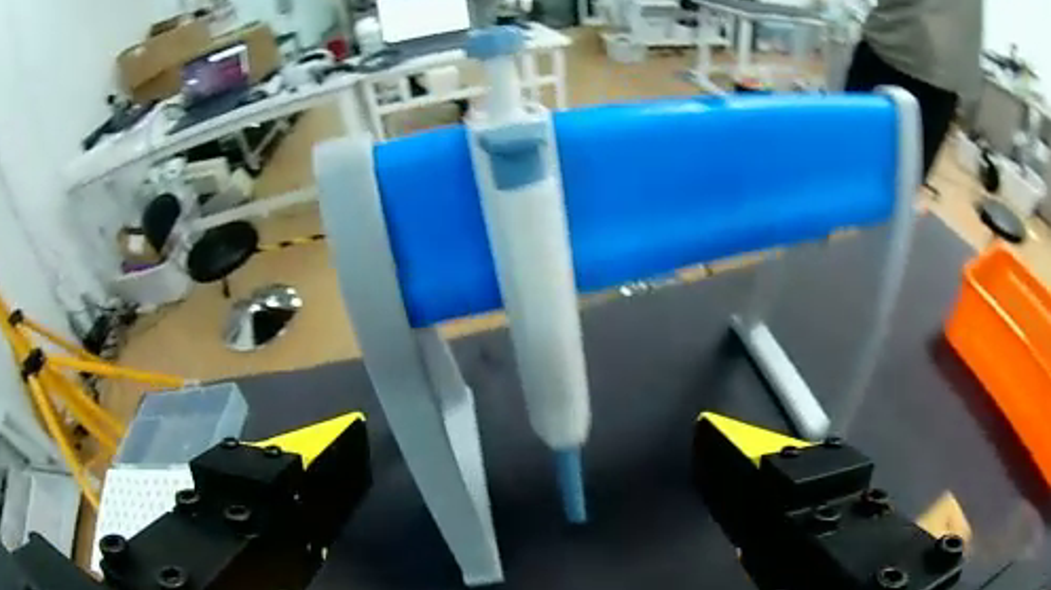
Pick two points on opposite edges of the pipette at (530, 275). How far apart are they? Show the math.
True size ≈ 2.2 cm
Opposite edges: (500, 280), (571, 269)
Size in pixels = √((571 - 500)² + (280 - 269)²) = 72 px
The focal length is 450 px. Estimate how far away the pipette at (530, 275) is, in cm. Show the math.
Depth = focal length · true size / size in pixels = 450 · 2.2 / 72 = 13.8 cm
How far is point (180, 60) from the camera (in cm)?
214.2
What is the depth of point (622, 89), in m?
3.204
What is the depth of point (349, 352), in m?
1.428
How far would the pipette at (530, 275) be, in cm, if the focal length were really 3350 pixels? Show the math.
Depth = focal length · true size / size in pixels = 3350 · 2.2 / 72 = 102.4 cm
